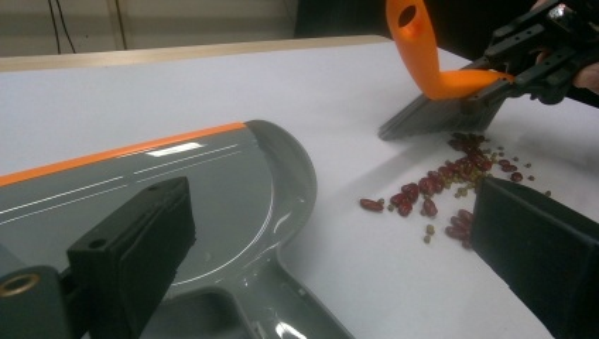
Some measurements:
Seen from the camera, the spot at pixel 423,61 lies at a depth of 0.226 m.
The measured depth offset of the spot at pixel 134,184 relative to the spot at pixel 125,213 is 0.129 m.
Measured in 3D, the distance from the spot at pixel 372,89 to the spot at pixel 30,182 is 0.349 m.
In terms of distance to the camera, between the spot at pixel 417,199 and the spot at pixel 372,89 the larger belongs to the spot at pixel 372,89.
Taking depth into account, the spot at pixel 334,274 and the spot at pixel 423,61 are 0.166 m apart.
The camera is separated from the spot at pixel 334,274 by 0.172 m.
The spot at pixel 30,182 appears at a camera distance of 0.178 m.
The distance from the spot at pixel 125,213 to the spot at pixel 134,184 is 0.145 m.
